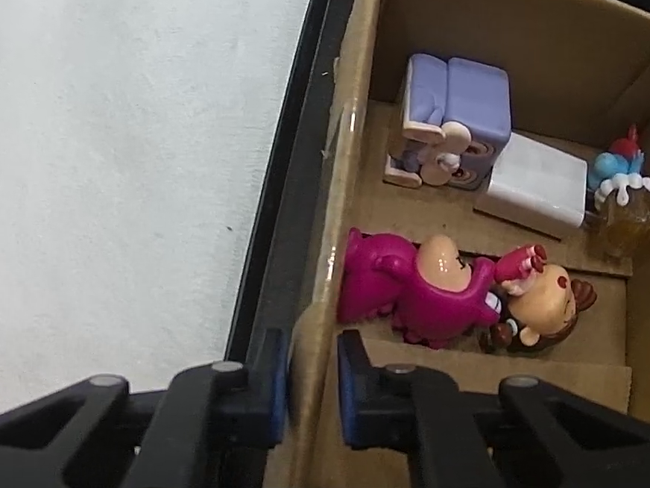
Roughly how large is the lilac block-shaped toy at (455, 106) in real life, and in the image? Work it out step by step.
Actual size ≈ 5.5 cm
Edge pixels: (440, 185), (465, 60)
Apparent size = √((465 - 440)² + (185 - 60)²) = 127 px
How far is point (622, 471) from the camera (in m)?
0.061
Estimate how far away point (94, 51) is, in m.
0.294
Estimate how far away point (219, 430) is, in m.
0.094
